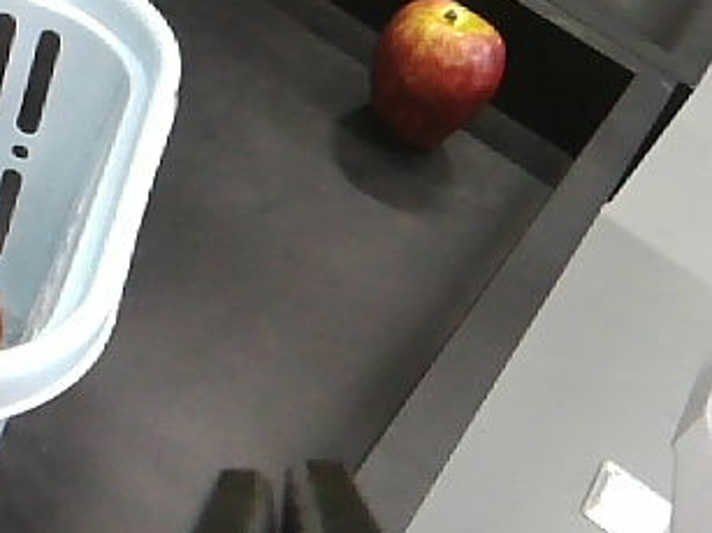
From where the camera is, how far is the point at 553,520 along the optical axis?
155.3 cm

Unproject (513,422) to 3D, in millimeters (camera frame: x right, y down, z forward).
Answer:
(227, 226, 1670)

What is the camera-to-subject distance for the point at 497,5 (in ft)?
2.372

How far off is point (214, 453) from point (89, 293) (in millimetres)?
197

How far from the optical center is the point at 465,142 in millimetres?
718

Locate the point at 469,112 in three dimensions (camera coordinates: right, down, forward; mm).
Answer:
(65, -88, 662)

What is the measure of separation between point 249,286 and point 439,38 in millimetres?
187

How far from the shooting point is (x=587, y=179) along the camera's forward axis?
0.602 m

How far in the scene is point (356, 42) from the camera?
0.750 m

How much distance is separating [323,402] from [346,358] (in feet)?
0.108

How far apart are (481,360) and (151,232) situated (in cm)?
18.2

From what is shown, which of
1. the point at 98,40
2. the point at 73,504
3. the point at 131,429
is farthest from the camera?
the point at 131,429

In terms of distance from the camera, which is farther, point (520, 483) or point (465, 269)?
point (520, 483)

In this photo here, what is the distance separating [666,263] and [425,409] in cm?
174.9

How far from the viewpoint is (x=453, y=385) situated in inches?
17.80

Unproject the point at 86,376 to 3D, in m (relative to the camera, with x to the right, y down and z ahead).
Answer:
(-0.113, 0.047, 0.476)

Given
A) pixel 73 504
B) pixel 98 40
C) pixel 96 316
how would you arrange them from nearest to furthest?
pixel 96 316
pixel 98 40
pixel 73 504

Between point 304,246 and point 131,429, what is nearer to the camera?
point 131,429

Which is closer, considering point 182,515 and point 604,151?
point 182,515

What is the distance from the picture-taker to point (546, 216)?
22.12 inches

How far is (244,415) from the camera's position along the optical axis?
1.630 feet

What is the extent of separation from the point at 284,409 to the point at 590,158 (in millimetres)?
226

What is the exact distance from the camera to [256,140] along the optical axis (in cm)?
64.1
